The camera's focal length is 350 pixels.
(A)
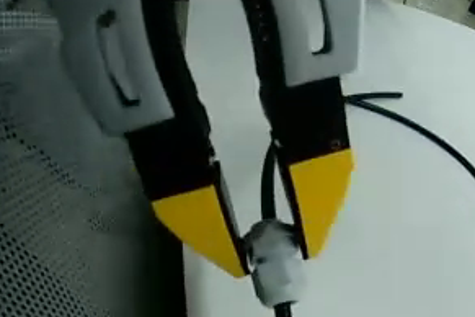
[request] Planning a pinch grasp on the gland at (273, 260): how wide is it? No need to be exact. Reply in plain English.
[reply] I'd put it at 2 centimetres.
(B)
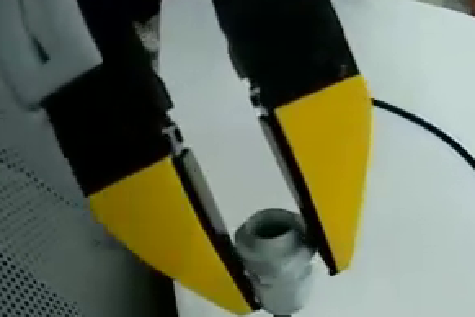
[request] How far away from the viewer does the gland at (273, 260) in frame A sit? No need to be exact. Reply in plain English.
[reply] Somewhere near 12 centimetres.
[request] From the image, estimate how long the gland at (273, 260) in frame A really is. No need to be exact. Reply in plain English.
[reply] 3 centimetres, roughly.
